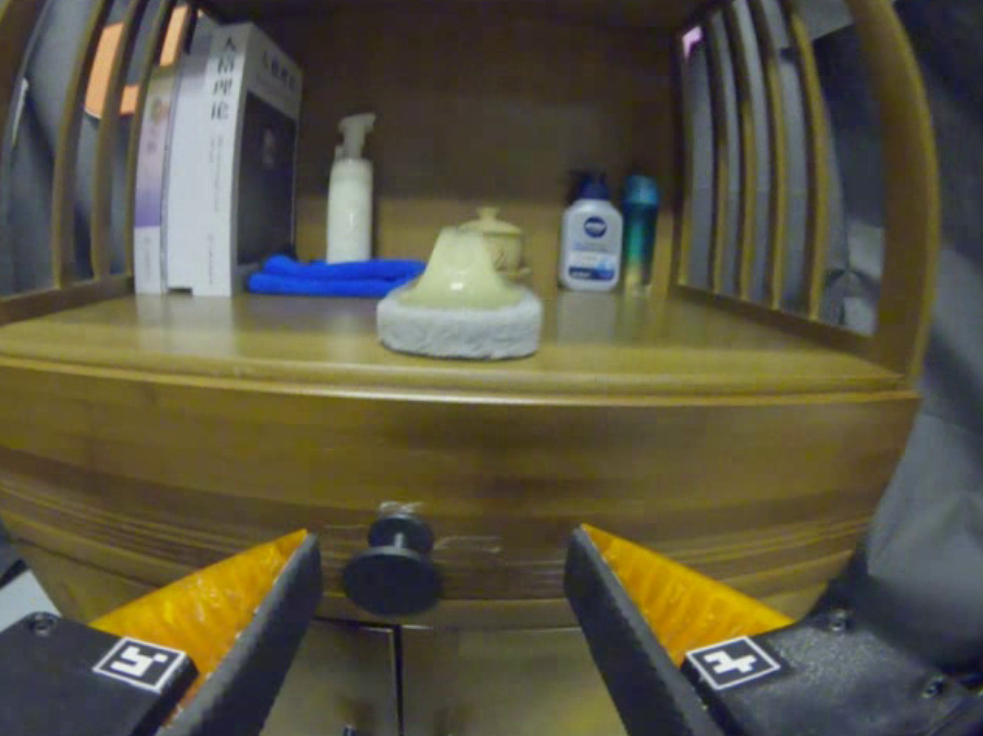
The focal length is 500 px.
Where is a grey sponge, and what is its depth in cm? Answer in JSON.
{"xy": [465, 334], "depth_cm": 20.1}
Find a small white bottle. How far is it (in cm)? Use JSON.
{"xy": [347, 233], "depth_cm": 46.7}
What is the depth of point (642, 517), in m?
0.196
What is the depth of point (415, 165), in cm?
49.7
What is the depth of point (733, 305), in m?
0.380
